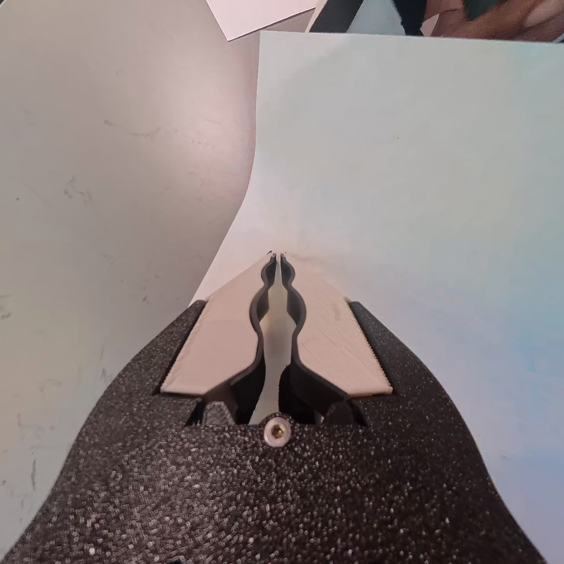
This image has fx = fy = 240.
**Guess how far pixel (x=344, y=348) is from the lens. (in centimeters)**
7.7 centimeters

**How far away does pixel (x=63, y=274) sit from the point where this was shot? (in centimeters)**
15.4 centimeters

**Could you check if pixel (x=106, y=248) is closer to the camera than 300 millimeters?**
Yes

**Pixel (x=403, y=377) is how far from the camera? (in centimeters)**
6.8 centimeters

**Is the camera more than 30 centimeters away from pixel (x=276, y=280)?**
No

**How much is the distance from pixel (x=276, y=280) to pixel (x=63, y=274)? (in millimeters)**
138 millimeters

